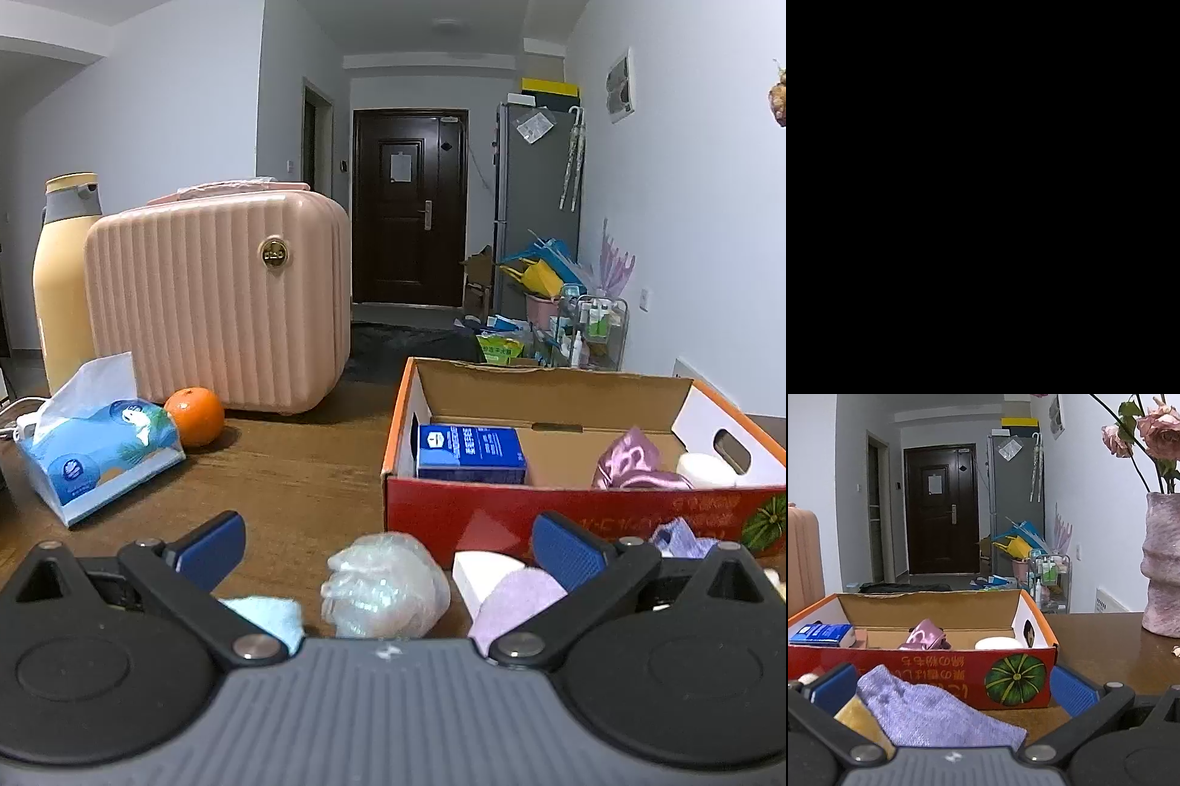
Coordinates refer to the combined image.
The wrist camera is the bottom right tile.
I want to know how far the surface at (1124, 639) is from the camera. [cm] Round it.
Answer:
45
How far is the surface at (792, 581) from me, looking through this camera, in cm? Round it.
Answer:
47
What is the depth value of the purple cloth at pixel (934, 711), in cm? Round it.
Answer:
22
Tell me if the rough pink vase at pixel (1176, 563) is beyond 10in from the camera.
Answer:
Yes
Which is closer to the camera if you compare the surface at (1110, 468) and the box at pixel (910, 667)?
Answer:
box at pixel (910, 667)
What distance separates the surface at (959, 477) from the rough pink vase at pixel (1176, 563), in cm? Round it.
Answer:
457
